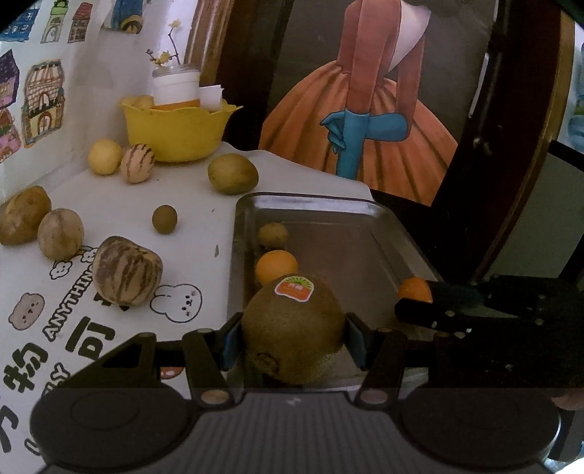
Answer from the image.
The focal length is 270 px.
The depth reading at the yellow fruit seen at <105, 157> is 30.3 cm.
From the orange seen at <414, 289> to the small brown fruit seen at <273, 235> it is 13.9 cm.
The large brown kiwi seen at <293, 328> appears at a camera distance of 12.3 cm.
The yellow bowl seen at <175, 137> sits 35.0 cm from the camera.
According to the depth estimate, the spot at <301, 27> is 53.7 cm from the camera.
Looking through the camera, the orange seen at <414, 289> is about 19.4 cm away.
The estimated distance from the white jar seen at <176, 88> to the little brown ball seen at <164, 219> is 24.6 cm.
